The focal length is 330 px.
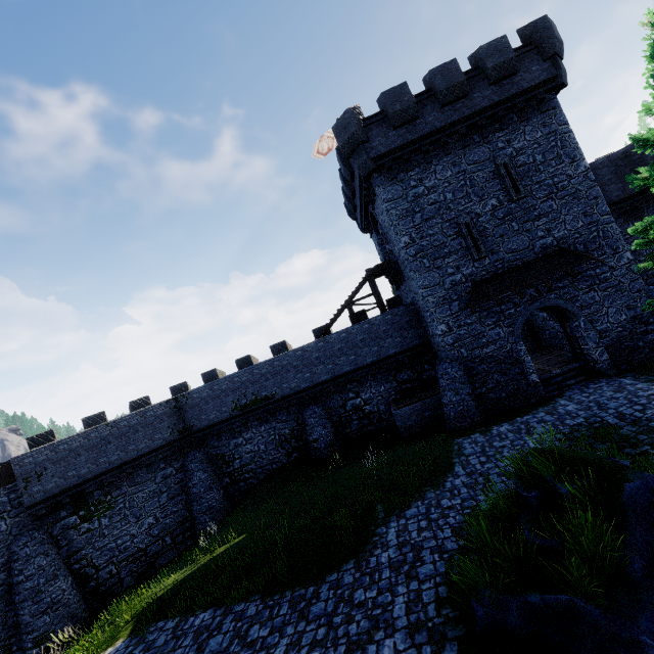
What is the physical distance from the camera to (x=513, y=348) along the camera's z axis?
642 inches

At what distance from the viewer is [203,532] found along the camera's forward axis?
19.5 m

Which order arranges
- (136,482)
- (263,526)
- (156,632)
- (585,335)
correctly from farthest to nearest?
(136,482), (585,335), (263,526), (156,632)

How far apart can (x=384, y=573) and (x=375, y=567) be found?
1.47ft

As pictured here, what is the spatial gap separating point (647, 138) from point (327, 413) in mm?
18102

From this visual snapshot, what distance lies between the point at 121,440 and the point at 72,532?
15.9 ft

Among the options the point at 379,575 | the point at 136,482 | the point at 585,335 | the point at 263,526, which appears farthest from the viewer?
the point at 136,482

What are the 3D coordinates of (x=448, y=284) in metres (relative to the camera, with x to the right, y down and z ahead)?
(6.20, -2.17, 16.73)

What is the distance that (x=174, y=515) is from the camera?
20.1 metres

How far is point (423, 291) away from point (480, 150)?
7.72 m

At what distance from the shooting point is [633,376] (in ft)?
47.2

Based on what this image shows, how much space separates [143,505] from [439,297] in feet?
68.1

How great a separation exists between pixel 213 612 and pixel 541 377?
1705cm

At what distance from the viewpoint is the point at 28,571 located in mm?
15508

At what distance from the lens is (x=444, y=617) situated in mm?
6113

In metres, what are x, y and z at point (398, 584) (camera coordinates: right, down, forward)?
(1.63, 5.90, 7.50)

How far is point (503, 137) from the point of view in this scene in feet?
54.4

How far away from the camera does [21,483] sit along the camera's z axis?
54.1ft

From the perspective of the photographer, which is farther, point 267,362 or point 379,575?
point 267,362

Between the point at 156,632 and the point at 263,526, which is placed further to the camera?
the point at 263,526

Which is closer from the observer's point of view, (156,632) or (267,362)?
(156,632)

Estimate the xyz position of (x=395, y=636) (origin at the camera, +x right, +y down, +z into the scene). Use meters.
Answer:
(1.29, 5.79, 6.12)

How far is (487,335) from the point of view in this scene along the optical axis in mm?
16453
